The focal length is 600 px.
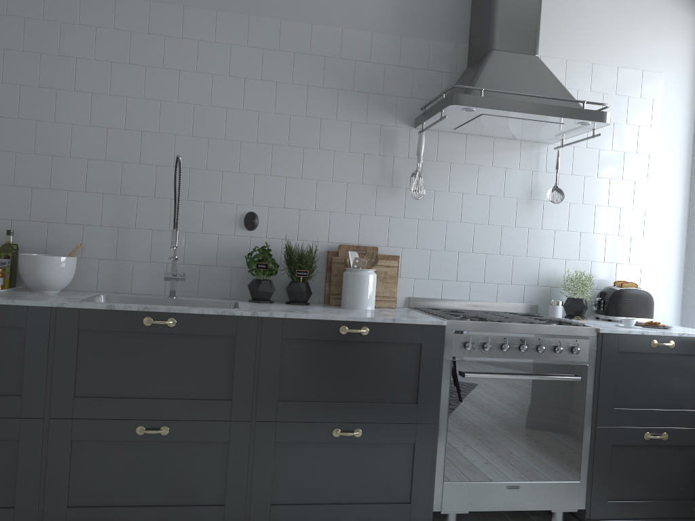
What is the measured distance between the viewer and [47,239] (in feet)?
9.87

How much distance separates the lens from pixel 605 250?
11.8 ft

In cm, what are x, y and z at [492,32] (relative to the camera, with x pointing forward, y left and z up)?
(310, -75, 117)

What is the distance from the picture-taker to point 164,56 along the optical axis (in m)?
3.09

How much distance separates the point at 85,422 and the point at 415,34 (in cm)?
256

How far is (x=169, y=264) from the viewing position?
123 inches

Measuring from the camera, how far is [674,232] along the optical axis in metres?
3.68

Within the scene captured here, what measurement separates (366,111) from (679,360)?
2057 mm

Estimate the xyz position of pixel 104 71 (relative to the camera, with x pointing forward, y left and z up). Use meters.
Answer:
(3.04, 1.23, 0.96)

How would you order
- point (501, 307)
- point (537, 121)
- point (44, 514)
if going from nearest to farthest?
point (44, 514) → point (537, 121) → point (501, 307)

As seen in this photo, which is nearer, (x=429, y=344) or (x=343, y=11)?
(x=429, y=344)

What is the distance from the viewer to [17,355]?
2.43m

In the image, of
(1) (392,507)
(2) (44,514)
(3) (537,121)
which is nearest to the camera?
(2) (44,514)

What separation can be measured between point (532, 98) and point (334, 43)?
1089mm

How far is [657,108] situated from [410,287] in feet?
6.16

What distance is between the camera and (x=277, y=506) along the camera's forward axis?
2.63 m

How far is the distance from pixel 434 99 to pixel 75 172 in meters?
1.85

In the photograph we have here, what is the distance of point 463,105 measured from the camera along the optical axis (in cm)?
281

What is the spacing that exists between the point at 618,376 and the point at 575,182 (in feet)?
3.90

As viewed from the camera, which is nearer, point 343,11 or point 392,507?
point 392,507

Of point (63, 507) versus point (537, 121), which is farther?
point (537, 121)

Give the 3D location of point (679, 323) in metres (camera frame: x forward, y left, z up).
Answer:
(3.69, -2.04, -0.39)

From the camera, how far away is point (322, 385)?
2668mm
